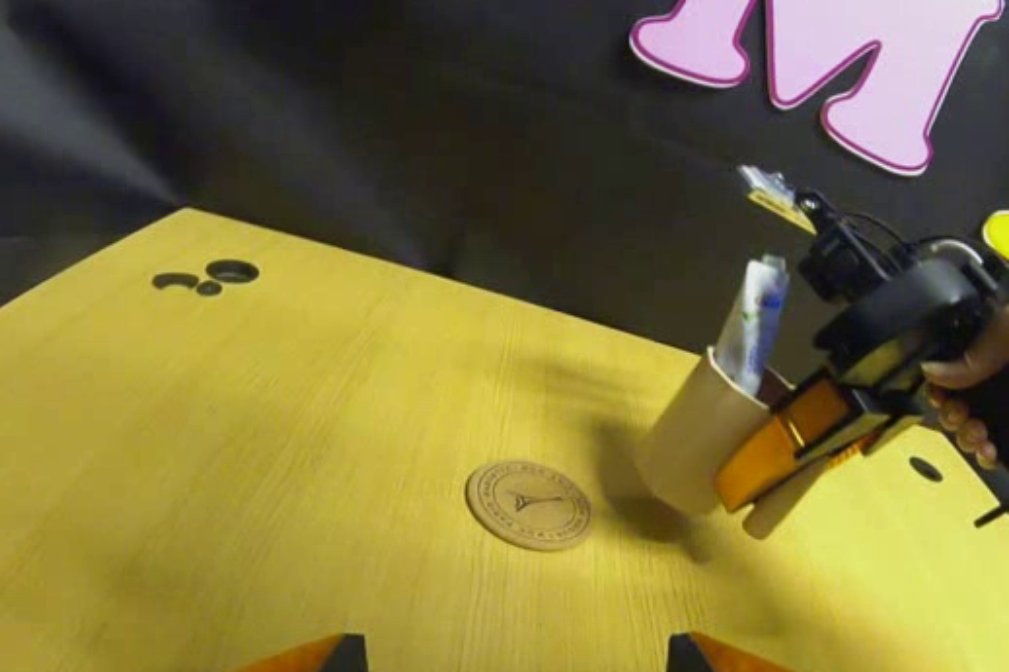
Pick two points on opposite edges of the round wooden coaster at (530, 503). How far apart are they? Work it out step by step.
Real span: about 9.0 cm
Edges: (464, 489), (591, 521)
Span in pixels = sqrt((591 - 464)^2 + (521 - 489)^2) = 131 px
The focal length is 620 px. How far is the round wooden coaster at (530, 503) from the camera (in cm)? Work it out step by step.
Distance from the camera = focal length * real span / span in pixels = 620 * 9.0 / 131 = 42.6 cm
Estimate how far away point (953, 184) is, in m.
0.574
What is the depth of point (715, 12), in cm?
47.3
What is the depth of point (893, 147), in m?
0.555
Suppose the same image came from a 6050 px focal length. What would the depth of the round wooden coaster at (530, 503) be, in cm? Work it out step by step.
Distance from the camera = focal length * real span / span in pixels = 6050 * 9.0 / 131 = 415.6 cm
